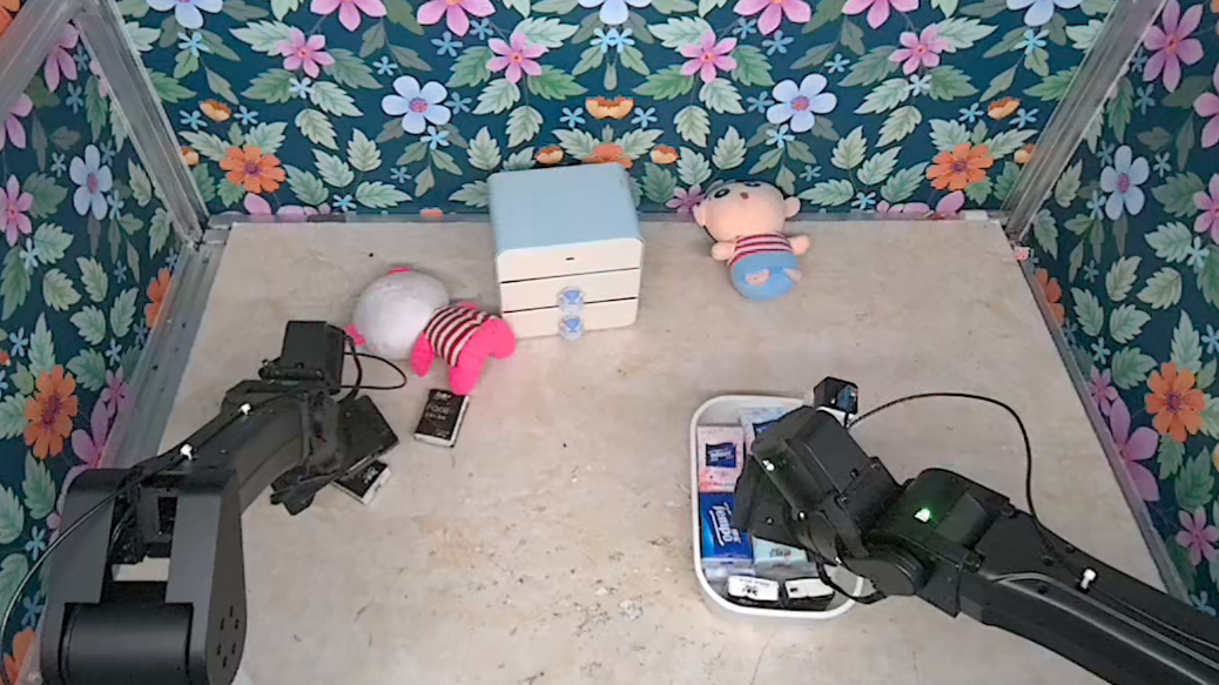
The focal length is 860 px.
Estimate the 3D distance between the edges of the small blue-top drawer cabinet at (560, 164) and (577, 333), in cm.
21.1
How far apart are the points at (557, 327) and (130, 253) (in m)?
0.566
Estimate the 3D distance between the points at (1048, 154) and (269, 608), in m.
1.112
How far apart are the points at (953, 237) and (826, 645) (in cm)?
63.5
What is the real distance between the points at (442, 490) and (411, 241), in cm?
39.6
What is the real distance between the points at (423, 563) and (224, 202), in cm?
64.1
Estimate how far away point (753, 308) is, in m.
1.127
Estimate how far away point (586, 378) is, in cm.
106.6
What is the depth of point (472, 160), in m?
1.194
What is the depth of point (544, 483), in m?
0.975
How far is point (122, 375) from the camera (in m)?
1.101
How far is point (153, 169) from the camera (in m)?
1.167
